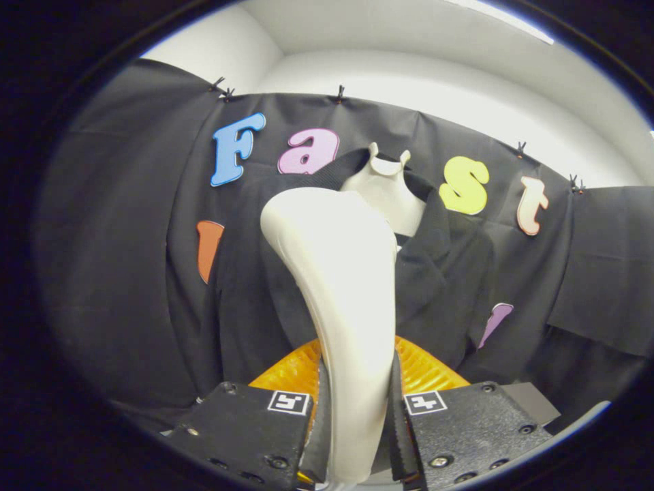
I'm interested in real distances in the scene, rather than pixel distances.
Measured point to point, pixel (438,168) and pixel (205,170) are 0.860 meters apart.
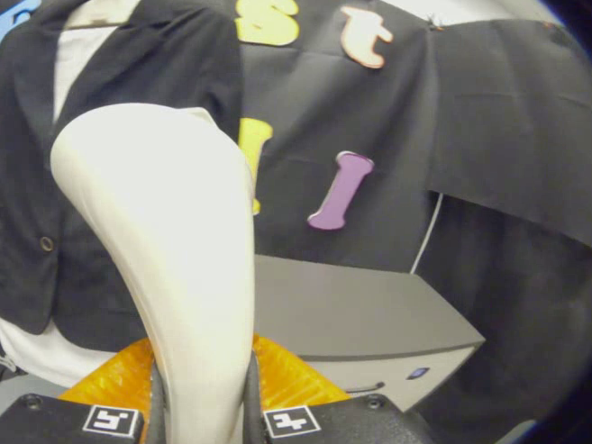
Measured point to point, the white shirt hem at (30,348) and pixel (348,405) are 0.522 meters apart.
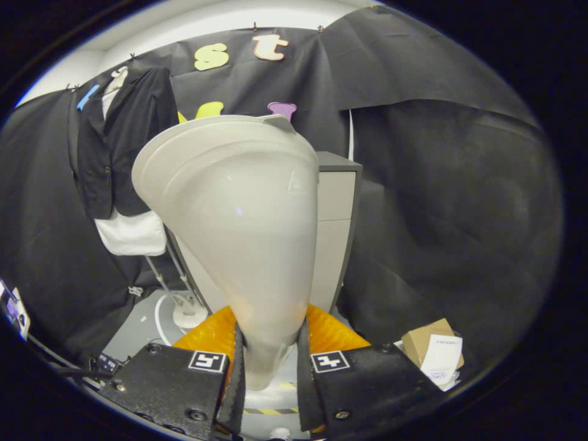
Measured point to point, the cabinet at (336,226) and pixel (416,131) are 0.503 meters apart.
